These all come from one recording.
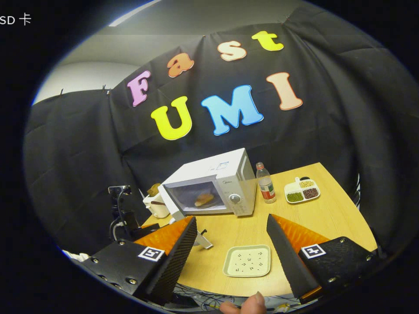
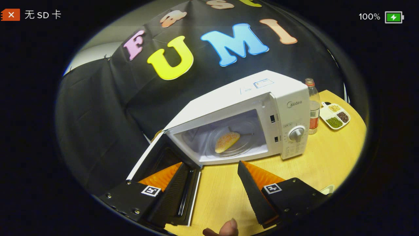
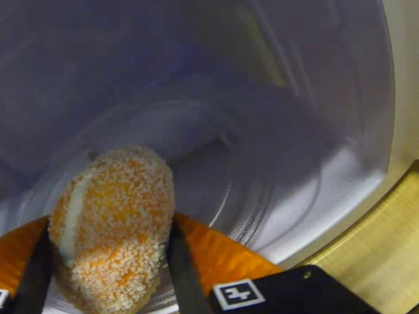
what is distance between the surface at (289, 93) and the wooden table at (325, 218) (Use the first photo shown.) Around 78.1 centimetres, point to point.
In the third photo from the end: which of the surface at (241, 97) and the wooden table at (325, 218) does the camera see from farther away The farther one is the surface at (241, 97).
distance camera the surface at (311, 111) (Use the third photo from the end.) It's roughly 63.8 centimetres from the lens.
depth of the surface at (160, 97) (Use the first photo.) It's roughly 92.5 centimetres from the lens.
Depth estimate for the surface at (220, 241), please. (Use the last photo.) Approximately 11.5 centimetres.
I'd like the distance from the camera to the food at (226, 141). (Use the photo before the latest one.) It's 40.3 centimetres away.
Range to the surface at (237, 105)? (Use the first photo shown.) It's roughly 79.5 centimetres from the lens.
